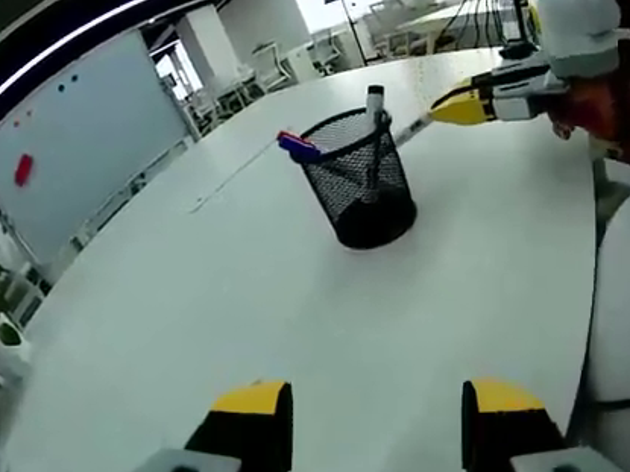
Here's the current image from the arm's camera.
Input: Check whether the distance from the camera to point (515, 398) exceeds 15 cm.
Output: no
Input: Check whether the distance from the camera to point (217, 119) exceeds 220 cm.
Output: yes
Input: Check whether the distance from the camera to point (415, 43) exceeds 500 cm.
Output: no
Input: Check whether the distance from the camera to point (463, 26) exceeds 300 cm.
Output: no
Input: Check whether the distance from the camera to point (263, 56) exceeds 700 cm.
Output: no
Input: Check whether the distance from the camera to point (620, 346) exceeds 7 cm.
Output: yes
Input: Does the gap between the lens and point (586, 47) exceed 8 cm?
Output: yes
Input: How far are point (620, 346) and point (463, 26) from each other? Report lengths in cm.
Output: approximately 260 cm
